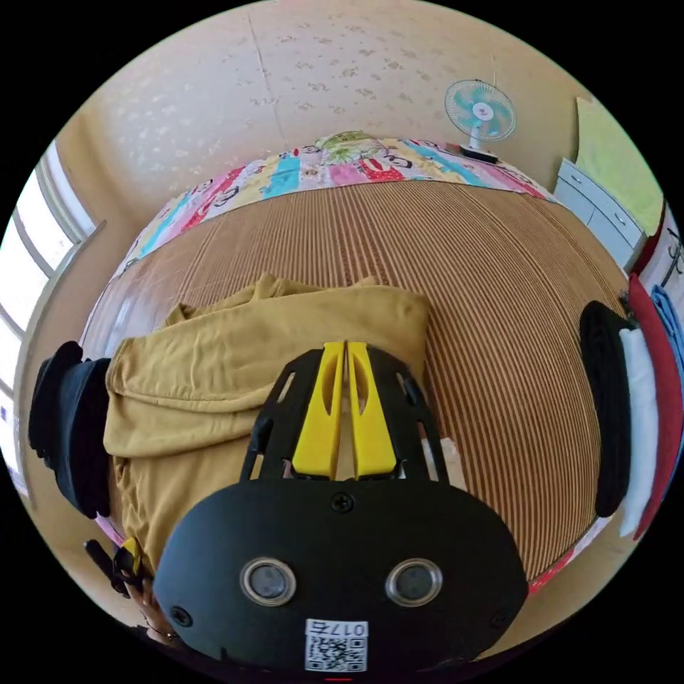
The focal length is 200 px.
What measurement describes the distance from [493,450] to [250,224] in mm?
652

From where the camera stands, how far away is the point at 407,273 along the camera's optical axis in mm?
293

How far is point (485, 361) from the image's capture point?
216 mm

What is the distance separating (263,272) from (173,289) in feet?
0.84

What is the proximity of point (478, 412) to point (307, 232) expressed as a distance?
43.1 cm

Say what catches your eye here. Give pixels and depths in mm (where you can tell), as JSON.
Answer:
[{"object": "khaki long sleeve", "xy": [242, 356]}, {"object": "fan", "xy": [481, 110]}, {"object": "black garment", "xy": [71, 427]}, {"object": "striped bamboo mat", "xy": [499, 299], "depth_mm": 253}]

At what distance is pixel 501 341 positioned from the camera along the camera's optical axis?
0.22m

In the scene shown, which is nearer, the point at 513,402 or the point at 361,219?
the point at 513,402

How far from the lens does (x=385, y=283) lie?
289 millimetres

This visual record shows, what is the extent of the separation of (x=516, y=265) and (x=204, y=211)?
997mm

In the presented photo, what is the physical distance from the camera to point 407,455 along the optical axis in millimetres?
62

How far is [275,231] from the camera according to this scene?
1.285ft

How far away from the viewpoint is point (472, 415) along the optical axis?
0.627 ft

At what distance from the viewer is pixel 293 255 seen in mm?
343

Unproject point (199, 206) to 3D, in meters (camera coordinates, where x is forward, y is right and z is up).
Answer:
(0.620, -0.648, 0.645)

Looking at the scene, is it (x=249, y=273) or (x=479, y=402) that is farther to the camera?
(x=249, y=273)

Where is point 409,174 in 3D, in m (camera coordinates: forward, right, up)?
(0.497, 0.220, 0.584)

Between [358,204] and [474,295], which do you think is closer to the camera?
[474,295]
